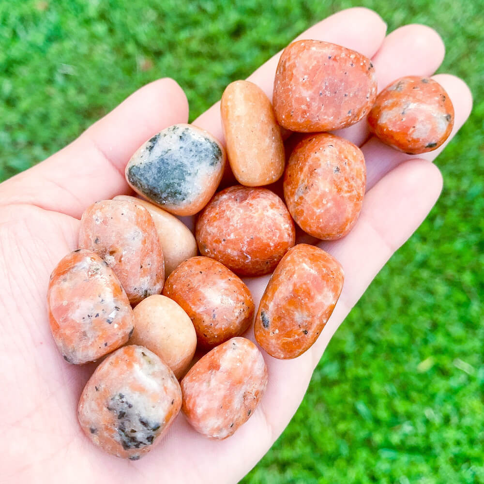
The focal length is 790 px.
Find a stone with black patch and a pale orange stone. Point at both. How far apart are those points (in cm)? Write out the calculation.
Stone with black patch: at (177, 169), depth ~ 18.7 cm
Pale orange stone: at (297, 301), depth ~ 17.4 cm
Difference in the image plane ~ 4.1 cm
Depth difference = 18.7 - 17.4 = 1.3 cm
Distance = sqrt(difference in the image plane**2 + depth difference**2) = sqrt(4.1**2 + 1.3**2) = 4.3 cm
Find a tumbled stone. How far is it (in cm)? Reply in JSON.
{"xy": [87, 308], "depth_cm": 16.6}
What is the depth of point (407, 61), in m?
0.216
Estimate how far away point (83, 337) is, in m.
0.166
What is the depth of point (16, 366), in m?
0.170
